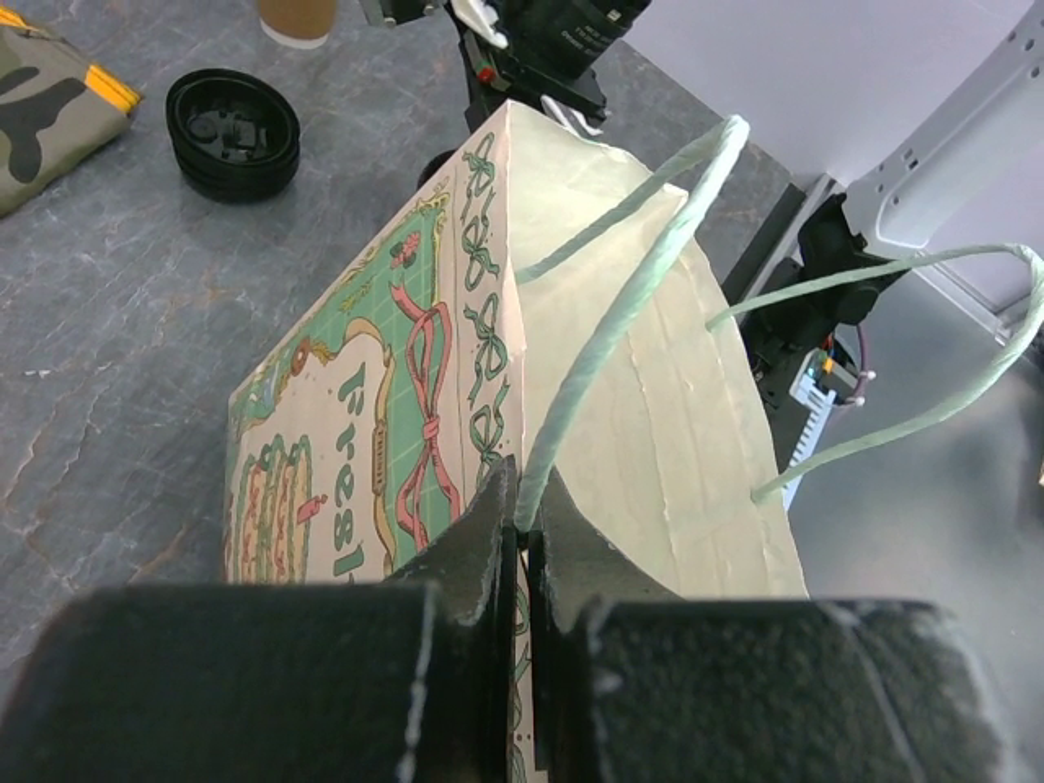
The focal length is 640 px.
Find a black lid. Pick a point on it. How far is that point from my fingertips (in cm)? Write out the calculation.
Where the fingertips would meet: pixel (524, 473), depth ≈ 14.9 cm
Black lid: pixel (234, 129), depth ≈ 47.7 cm
Forward = object depth - fingertip depth = 47.7 - 14.9 = 32.8 cm
Right of the fingertips ≈ -22.2 cm
Down from the fingertips ≈ -21.7 cm
Straight-line distance = sqrt(forward^2 + right^2 + down^2) = sqrt(32.8^2 + (-22.2)^2 + (-21.7)^2) = 45.2 cm
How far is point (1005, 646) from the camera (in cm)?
56.0
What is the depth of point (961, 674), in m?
0.031
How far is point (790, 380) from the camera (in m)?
0.609
